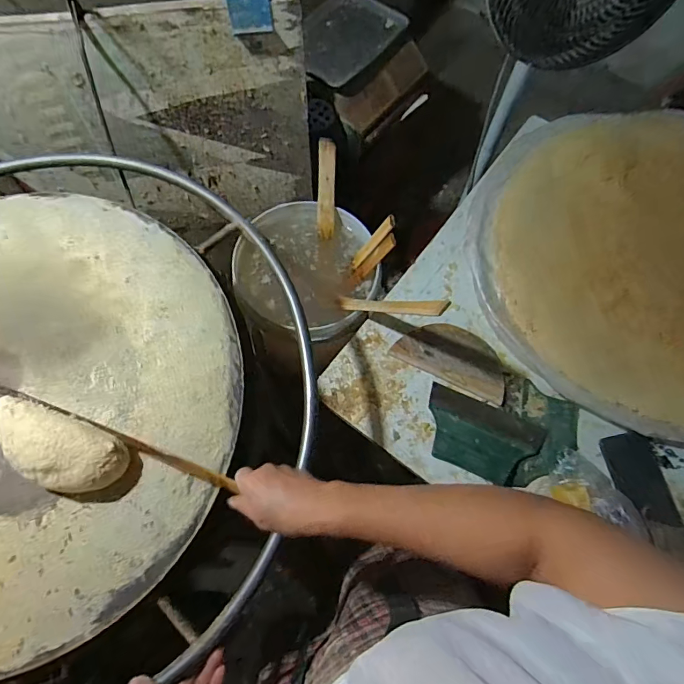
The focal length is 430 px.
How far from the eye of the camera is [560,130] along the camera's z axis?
3.086ft

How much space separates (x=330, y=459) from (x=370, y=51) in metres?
1.083

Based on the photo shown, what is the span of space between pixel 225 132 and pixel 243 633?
1286 millimetres

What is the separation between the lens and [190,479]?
0.509m

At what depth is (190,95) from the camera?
32.18 inches

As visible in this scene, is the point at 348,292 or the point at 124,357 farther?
the point at 348,292

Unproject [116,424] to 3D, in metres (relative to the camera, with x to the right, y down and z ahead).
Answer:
(-0.286, 0.106, 0.525)

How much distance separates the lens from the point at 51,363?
559 mm

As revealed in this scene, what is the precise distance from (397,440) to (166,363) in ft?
1.298

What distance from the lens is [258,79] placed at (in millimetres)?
813

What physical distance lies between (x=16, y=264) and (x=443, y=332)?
68.8 cm

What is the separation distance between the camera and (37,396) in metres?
0.534

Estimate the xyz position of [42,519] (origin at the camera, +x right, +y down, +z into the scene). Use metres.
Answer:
(-0.358, 0.213, 0.485)

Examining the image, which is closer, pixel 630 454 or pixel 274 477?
pixel 274 477

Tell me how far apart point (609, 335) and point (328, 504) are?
2.035ft

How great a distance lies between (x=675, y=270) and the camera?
2.932ft

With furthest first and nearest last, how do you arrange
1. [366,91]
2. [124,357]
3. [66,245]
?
[366,91], [66,245], [124,357]

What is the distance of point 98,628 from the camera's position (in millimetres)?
450

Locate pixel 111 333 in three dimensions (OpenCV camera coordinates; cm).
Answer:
(-31.6, -0.9, 58.0)

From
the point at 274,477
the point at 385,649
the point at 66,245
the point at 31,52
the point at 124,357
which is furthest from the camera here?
the point at 31,52

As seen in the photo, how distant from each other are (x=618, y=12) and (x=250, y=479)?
95.8 centimetres

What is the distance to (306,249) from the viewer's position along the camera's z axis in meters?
0.906

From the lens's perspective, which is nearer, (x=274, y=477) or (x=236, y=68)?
(x=274, y=477)
